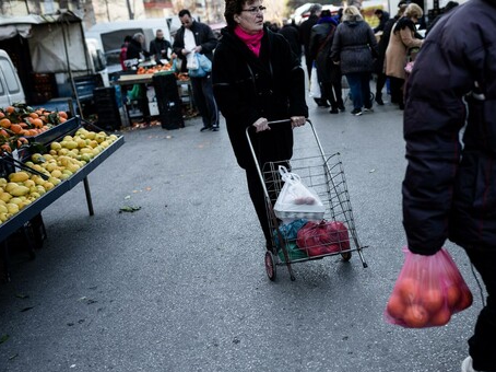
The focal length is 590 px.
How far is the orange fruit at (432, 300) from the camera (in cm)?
242.6
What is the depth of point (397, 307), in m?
2.502
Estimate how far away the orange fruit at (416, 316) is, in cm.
245.5
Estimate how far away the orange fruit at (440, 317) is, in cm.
246.5
